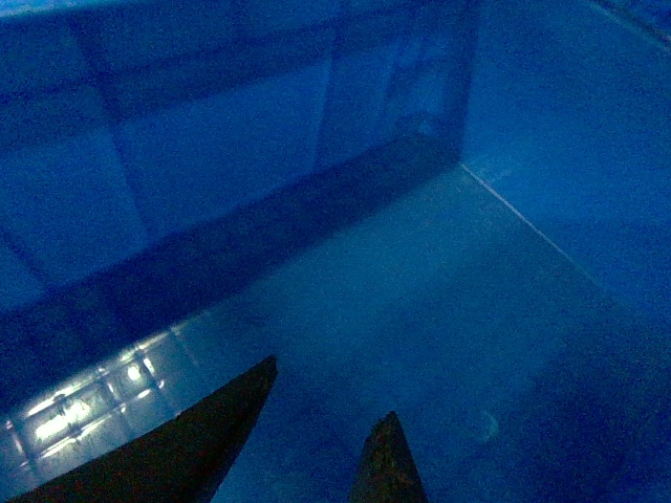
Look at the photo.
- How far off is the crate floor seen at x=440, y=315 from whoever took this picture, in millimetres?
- The crate floor seen at x=440, y=315 sits about 304 millimetres away.
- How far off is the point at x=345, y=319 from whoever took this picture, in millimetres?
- The point at x=345, y=319 sits about 280 millimetres away.
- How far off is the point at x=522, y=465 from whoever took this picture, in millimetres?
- The point at x=522, y=465 sits about 249 millimetres away.
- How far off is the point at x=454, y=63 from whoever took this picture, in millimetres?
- The point at x=454, y=63 sits about 346 millimetres away.
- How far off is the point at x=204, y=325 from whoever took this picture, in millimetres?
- The point at x=204, y=325 sits about 259 millimetres away.
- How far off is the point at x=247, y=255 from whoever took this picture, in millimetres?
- The point at x=247, y=255 sits about 295 millimetres away.
